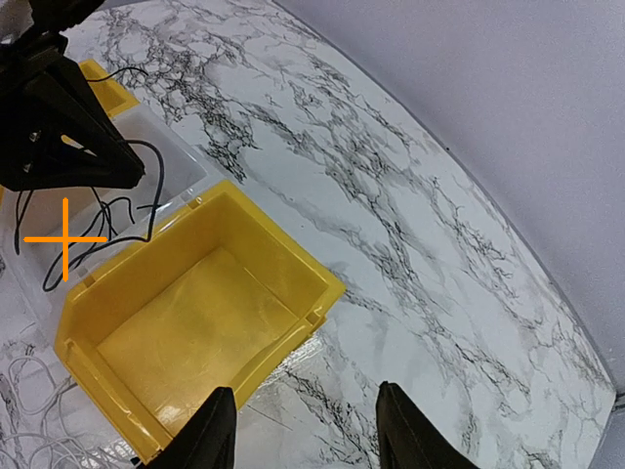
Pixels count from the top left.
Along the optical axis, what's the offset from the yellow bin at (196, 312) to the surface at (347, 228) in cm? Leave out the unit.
9.0
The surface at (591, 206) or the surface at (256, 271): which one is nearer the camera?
surface at (256, 271)
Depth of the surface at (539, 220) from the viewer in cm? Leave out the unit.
42.0
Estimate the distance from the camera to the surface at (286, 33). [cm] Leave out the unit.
56.5
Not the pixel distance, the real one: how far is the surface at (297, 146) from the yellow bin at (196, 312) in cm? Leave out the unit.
23.2
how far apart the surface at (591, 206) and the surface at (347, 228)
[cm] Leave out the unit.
34.8
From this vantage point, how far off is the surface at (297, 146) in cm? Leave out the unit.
39.8
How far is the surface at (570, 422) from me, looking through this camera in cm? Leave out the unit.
28.6
